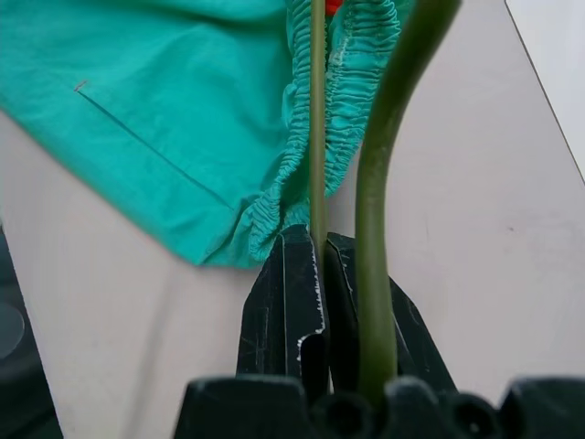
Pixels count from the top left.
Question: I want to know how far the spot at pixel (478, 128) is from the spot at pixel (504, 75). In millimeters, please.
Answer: approx. 52mm

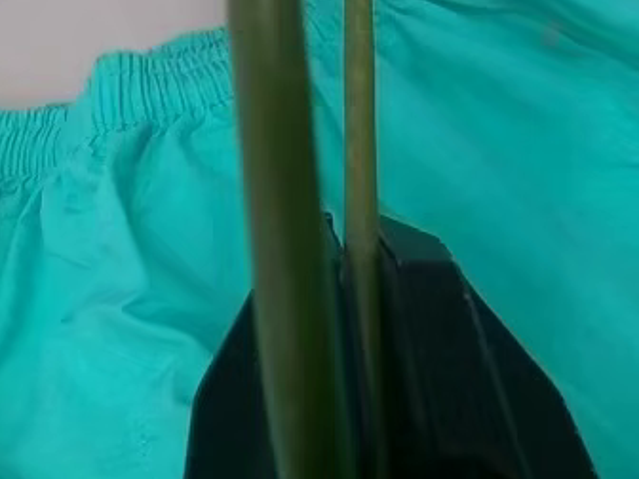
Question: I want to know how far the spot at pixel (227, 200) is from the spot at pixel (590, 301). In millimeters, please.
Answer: approx. 103mm

